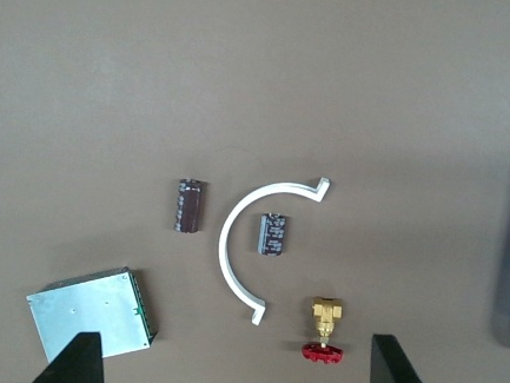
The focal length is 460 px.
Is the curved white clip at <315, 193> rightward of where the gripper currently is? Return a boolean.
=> true
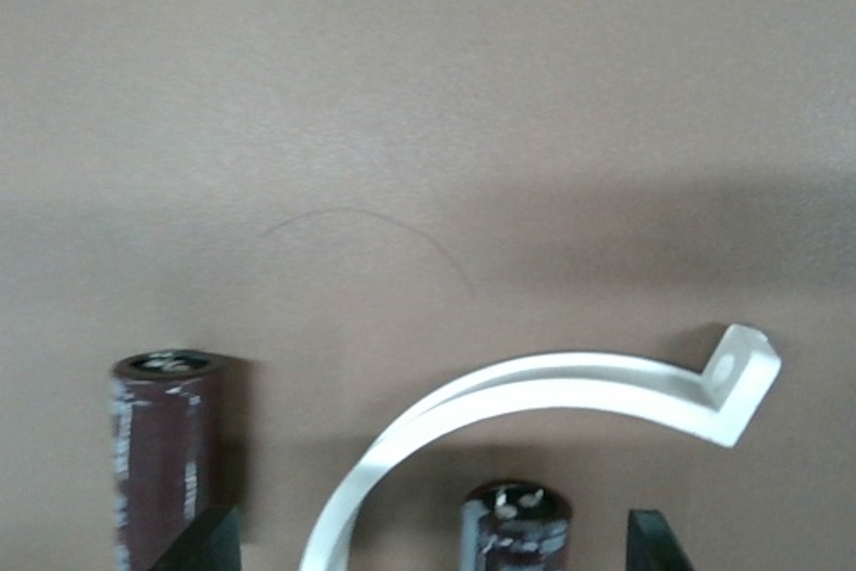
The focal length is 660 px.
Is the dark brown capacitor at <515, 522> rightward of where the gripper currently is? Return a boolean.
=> true
